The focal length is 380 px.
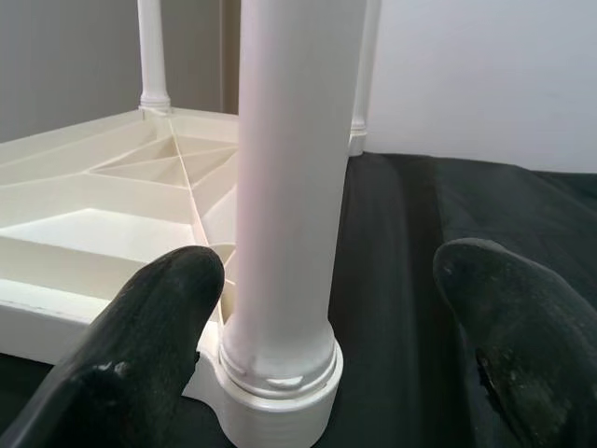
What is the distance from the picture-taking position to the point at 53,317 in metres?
0.153

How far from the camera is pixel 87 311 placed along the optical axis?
0.157 meters

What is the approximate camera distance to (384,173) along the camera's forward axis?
0.478 m

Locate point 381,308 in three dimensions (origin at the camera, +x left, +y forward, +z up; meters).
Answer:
(-0.050, 0.227, -0.056)

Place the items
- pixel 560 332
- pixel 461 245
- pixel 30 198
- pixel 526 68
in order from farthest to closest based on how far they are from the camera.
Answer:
pixel 526 68, pixel 30 198, pixel 461 245, pixel 560 332

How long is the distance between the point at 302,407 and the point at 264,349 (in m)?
0.028

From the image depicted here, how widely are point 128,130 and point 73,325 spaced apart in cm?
39.9

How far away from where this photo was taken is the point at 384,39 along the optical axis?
20.47 inches

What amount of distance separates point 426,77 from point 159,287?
1.770 feet

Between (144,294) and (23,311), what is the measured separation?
12.4 cm

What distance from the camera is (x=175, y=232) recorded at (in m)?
0.284

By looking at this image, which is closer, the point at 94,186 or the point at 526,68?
the point at 94,186

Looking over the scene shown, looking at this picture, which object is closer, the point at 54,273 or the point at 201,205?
the point at 54,273

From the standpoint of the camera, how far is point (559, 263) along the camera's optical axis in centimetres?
26.2

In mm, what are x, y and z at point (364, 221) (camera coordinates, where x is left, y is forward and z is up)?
(-59, 340, -5)

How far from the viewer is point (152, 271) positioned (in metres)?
0.075

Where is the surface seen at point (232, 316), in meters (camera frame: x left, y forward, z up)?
(0.024, 0.136, -0.036)

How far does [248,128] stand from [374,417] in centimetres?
13.1

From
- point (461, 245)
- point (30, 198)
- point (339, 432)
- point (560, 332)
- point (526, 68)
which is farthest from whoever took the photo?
point (526, 68)

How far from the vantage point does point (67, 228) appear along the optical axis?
11.09 inches

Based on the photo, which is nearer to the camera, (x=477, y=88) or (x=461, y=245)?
(x=461, y=245)

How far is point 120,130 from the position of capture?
0.483m

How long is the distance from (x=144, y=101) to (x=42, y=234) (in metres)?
0.373
